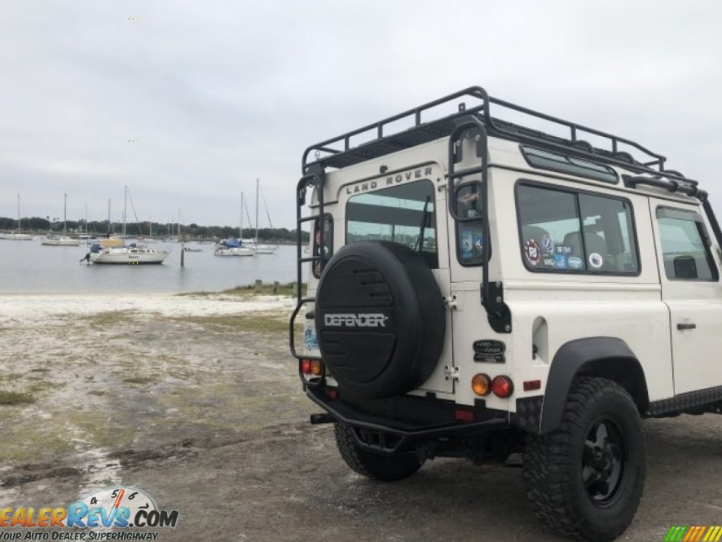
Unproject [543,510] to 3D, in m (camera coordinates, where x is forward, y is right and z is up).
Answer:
(3.64, 1.08, -1.41)

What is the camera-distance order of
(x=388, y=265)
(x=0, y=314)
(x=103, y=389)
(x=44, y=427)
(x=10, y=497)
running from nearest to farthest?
(x=388, y=265) → (x=10, y=497) → (x=44, y=427) → (x=103, y=389) → (x=0, y=314)

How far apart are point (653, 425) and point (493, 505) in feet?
11.0

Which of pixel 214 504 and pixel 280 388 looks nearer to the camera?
pixel 214 504

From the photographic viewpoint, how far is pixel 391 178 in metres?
4.50

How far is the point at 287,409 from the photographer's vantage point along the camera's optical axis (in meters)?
7.46

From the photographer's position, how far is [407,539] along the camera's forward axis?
12.9ft

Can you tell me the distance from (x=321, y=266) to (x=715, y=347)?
10.8 ft

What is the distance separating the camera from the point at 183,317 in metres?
17.5

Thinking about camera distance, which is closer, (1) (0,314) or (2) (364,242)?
(2) (364,242)

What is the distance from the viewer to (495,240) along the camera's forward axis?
3.67m

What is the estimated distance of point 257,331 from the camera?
14.6 meters

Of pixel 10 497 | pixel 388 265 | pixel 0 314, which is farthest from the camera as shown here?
pixel 0 314

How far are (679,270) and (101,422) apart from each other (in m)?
5.93

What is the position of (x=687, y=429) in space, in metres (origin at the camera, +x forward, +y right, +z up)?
(6.70, 3.53, -1.72)

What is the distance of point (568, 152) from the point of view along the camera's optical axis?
170 inches

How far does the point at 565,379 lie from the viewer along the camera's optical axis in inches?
143

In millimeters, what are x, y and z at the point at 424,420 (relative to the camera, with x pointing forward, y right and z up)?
(4043, 413, -982)

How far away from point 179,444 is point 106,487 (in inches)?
47.1

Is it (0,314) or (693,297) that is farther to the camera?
(0,314)

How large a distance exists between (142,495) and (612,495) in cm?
338

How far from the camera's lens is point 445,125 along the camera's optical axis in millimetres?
4230

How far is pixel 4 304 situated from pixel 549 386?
21.0 metres
